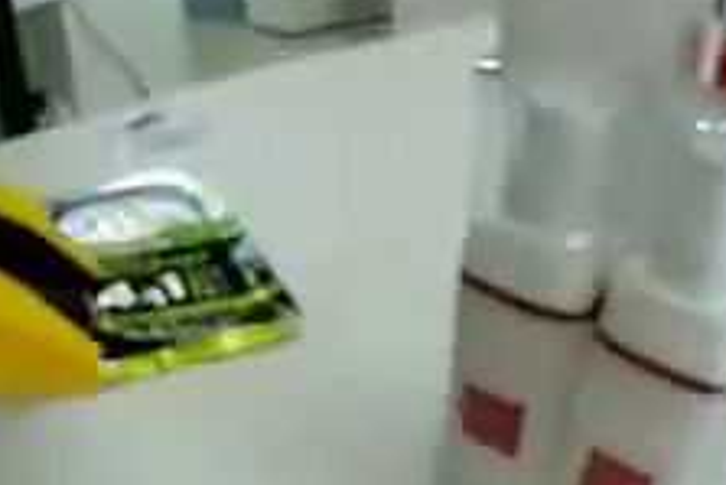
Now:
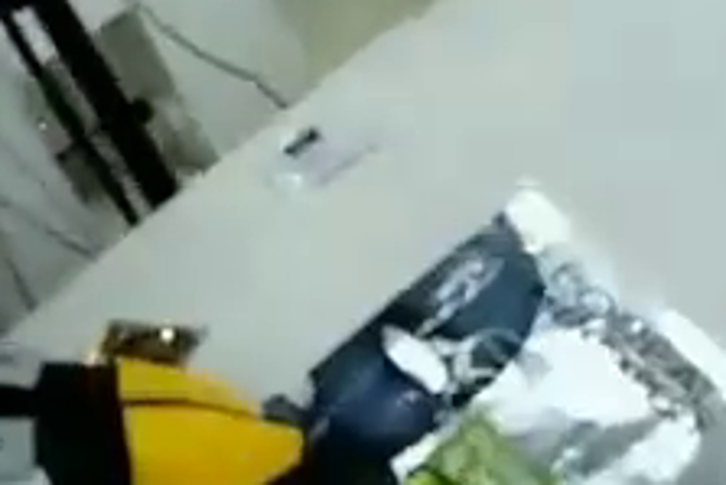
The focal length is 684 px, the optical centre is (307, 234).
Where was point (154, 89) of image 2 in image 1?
[55, 86]
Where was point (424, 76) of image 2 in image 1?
[263, 101]
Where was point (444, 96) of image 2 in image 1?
[270, 117]
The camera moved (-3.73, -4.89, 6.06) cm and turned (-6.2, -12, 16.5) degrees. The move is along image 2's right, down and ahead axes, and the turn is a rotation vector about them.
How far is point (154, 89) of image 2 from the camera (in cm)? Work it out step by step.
Same point in image 1: (55, 86)
Lens distortion: too large to triangulate
Depth by eye ~ 201.3 cm
